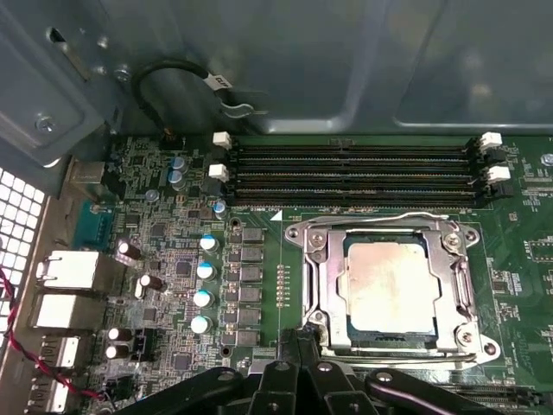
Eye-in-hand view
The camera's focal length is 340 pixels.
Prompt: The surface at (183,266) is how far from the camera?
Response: 0.183 m

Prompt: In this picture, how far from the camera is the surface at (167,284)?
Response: 0.181 m

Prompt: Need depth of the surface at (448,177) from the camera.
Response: 0.191 m

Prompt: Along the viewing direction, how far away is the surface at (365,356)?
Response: 0.163 m

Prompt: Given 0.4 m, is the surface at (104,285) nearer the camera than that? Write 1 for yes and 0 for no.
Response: 1

